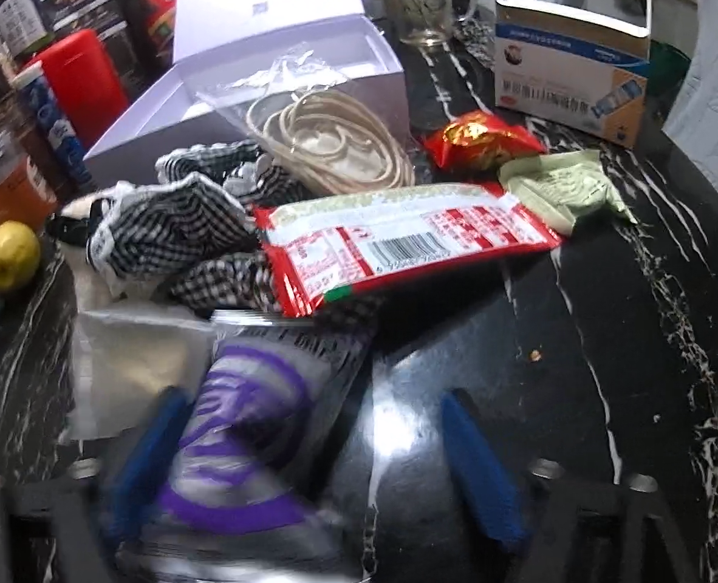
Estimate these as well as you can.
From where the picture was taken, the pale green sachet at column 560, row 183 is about 17.4 centimetres away.
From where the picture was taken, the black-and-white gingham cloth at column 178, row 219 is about 13.2 centimetres away.
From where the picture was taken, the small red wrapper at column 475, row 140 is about 18.2 centimetres away.
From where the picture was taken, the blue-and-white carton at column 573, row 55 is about 18.9 centimetres away.
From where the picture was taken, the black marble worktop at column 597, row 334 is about 13.2 centimetres away.
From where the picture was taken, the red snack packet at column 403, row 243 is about 14.1 centimetres away.
